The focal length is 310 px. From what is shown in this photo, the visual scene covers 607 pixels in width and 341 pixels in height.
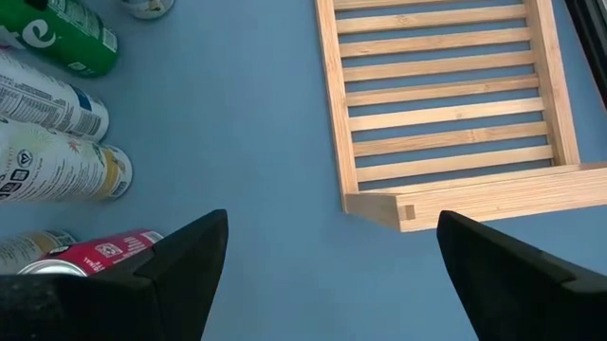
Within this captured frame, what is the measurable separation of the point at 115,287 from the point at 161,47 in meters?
0.33

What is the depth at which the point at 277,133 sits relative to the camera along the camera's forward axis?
1.059ft

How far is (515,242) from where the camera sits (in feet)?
0.26

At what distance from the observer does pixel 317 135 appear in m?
0.33

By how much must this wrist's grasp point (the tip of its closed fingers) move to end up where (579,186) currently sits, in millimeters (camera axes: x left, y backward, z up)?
(-134, -53, 11)

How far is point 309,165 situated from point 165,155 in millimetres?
148

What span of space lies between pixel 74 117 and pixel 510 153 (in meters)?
0.43

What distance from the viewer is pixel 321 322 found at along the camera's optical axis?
307 millimetres

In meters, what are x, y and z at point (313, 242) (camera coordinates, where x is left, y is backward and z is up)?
(-0.005, -0.314, -0.071)

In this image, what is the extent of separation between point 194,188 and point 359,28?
24.6 cm

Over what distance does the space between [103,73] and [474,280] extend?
361mm

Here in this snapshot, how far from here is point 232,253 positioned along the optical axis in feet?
1.01

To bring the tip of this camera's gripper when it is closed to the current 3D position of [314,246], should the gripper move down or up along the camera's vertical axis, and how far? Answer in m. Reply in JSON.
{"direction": "down", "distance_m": 0.058}

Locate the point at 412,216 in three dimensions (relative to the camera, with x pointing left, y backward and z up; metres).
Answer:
(-0.052, -0.155, -0.022)

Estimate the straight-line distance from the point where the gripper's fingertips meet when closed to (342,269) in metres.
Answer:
0.22

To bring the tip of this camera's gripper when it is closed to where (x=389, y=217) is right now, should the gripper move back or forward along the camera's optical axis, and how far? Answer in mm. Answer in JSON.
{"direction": "forward", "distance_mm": 63}

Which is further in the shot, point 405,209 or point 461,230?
point 405,209

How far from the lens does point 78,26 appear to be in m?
0.25

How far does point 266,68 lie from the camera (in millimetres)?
329

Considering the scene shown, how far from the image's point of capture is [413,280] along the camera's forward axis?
316 mm

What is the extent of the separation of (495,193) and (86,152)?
0.29 metres

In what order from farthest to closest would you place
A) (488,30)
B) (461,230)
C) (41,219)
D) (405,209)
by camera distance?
(488,30)
(41,219)
(405,209)
(461,230)

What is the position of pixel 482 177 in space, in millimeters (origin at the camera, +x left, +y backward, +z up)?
(-180, -318, -6)

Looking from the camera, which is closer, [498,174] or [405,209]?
[405,209]

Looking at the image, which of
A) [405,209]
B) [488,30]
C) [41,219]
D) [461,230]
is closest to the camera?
[461,230]

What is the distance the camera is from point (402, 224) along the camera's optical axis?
0.15 m
